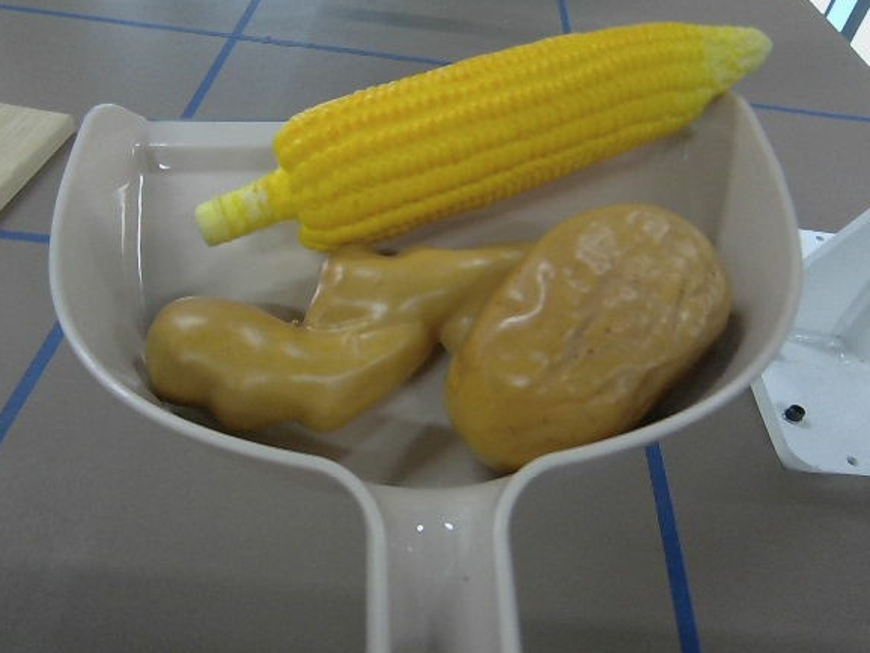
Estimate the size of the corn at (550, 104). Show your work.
True size ≈ 19.4 cm
Edge pixels: (199, 222), (763, 34)
Size in pixels = √((763 - 199)² + (222 - 34)²) = 595 px
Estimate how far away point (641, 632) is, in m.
0.36
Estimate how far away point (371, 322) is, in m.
0.20
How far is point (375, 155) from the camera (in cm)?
20.4
